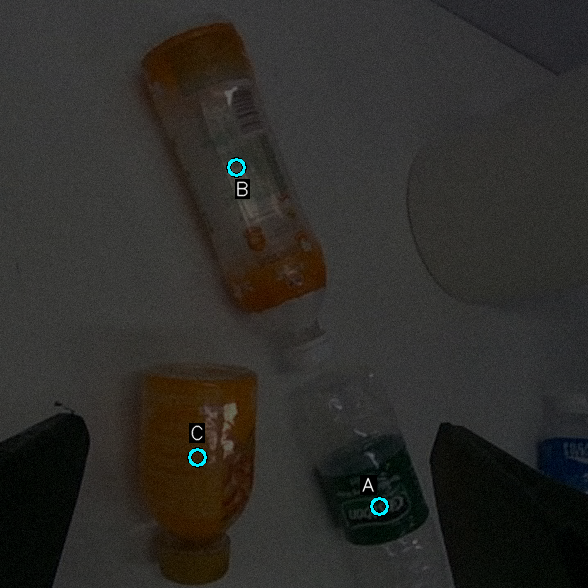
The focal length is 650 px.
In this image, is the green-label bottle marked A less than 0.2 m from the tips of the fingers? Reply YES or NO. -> NO.
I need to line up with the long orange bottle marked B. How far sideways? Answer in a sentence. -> For the fingers to line up with the long orange bottle marked B, the hand should shift 0.023 m to the left.
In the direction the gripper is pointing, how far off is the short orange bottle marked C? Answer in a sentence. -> Projected onto the approach axis, the distance from the fingertips to the short orange bottle marked C comes to 0.089 m.
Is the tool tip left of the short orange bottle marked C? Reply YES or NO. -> NO.
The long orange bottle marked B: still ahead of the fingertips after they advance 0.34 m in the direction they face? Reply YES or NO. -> NO.
